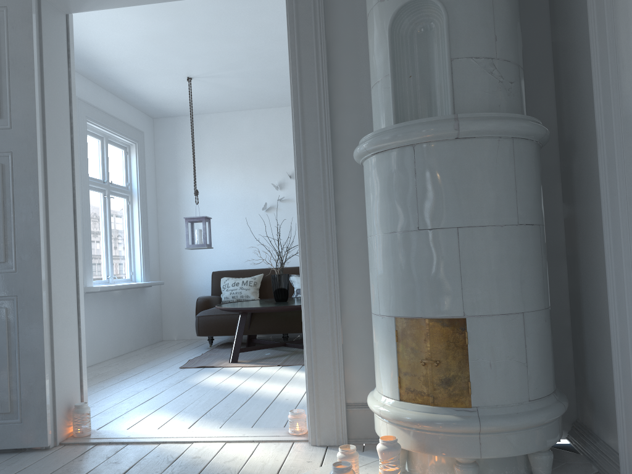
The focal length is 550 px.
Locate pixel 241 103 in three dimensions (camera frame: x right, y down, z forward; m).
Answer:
(-0.89, -1.71, 6.52)

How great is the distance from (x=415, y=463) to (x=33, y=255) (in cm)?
204

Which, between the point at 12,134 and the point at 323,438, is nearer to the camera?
the point at 323,438

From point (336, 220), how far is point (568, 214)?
1037 millimetres

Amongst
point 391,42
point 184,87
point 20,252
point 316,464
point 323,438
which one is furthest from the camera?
point 184,87

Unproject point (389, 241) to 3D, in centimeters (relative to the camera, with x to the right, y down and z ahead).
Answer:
(28, -2, 207)

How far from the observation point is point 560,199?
98.0 inches

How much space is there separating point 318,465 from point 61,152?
82.1 inches

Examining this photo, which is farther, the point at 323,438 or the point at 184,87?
the point at 184,87

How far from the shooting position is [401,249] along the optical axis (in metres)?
2.03

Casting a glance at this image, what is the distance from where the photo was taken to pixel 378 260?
2.15 metres

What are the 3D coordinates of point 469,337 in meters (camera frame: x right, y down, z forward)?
(0.54, 0.32, 1.91)

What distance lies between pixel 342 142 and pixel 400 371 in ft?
3.75

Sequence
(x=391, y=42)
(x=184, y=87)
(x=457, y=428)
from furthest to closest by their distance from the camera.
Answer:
(x=184, y=87)
(x=391, y=42)
(x=457, y=428)

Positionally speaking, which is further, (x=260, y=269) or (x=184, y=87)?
(x=260, y=269)

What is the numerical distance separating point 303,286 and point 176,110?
476cm

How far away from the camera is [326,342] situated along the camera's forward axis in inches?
101

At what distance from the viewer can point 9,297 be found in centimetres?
271

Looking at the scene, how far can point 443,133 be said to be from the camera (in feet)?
6.28

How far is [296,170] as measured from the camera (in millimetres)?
2602

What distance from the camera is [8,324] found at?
271cm

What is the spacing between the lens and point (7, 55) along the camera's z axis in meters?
2.75

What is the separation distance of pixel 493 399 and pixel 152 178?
5762 mm
